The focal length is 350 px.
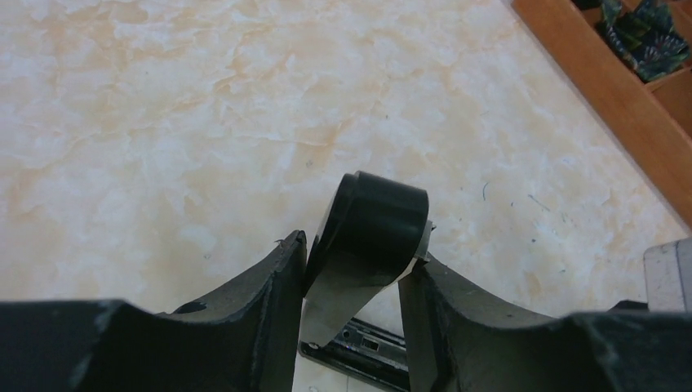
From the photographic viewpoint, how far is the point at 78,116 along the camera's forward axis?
0.249 metres

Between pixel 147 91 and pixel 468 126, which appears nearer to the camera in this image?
pixel 147 91

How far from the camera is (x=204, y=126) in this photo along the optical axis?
0.883 feet

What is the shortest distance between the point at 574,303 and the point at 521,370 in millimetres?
297

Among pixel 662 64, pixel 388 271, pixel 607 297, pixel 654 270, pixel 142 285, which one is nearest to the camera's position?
pixel 388 271

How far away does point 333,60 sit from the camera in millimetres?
326

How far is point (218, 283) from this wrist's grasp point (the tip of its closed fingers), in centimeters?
12.3

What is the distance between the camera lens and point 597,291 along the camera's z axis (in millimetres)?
297

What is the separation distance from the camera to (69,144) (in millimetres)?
240

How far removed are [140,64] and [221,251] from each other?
0.168 meters

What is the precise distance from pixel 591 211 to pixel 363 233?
321 mm

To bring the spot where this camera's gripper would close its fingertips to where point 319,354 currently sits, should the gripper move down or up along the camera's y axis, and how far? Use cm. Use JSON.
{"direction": "down", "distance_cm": 7.9}

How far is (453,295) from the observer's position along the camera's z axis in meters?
0.082

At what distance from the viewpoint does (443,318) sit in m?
0.073

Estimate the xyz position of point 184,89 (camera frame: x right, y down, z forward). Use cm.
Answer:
(-13.3, -8.4, 27.7)

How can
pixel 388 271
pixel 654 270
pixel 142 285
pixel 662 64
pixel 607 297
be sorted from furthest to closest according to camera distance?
pixel 662 64, pixel 607 297, pixel 142 285, pixel 654 270, pixel 388 271

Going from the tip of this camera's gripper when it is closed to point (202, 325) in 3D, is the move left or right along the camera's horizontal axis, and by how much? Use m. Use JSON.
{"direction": "left", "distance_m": 0.019}

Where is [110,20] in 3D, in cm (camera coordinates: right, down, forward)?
(-19.8, -14.4, 28.6)

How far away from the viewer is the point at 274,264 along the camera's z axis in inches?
4.18

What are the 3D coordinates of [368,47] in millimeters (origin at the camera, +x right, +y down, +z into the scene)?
(16, -145, 344)

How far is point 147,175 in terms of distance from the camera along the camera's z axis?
0.244 metres

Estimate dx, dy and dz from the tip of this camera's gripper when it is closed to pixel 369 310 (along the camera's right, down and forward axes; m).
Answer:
(0.012, 0.060, 0.096)

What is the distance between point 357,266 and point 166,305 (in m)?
0.165

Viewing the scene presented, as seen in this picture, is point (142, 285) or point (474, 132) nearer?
point (142, 285)

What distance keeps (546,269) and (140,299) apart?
0.993 feet

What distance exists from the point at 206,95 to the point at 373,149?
141 millimetres
